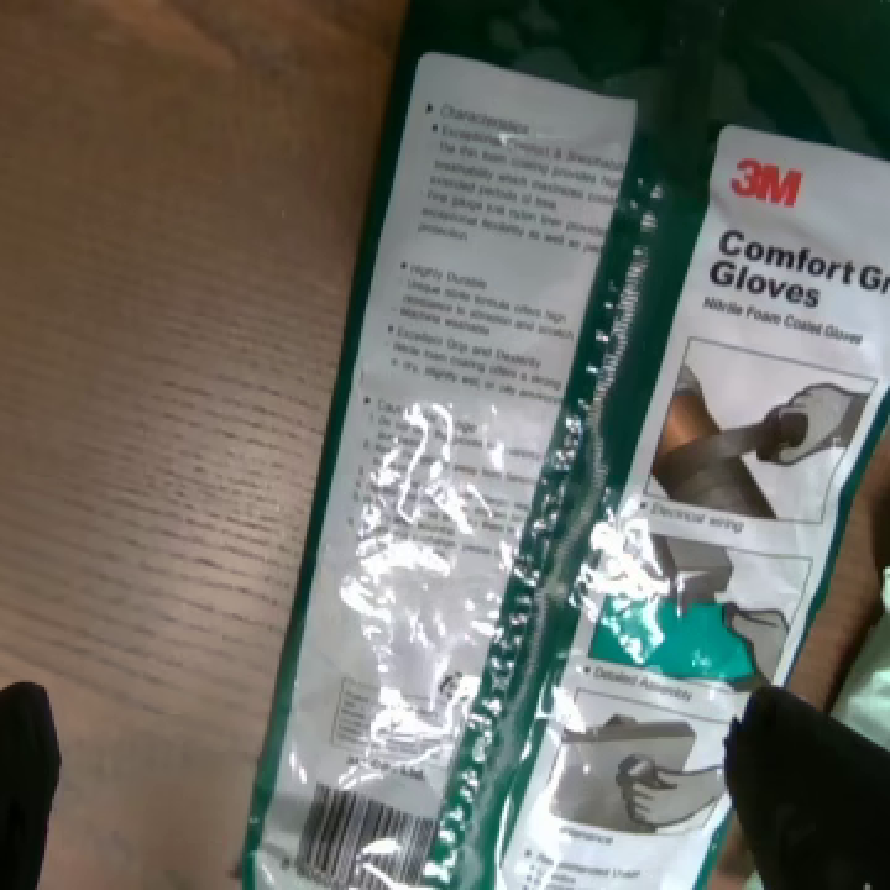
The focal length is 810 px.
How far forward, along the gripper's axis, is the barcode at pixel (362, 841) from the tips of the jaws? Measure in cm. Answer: 8.5 cm
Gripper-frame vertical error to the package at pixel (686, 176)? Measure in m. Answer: 0.048 m up
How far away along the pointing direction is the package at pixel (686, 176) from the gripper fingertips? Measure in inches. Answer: 4.6 in
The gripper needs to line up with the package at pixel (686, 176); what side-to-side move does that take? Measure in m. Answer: 0.067 m to the right
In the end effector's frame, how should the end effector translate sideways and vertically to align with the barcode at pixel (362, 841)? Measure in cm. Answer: 0.7 cm to the left, then 13.0 cm down
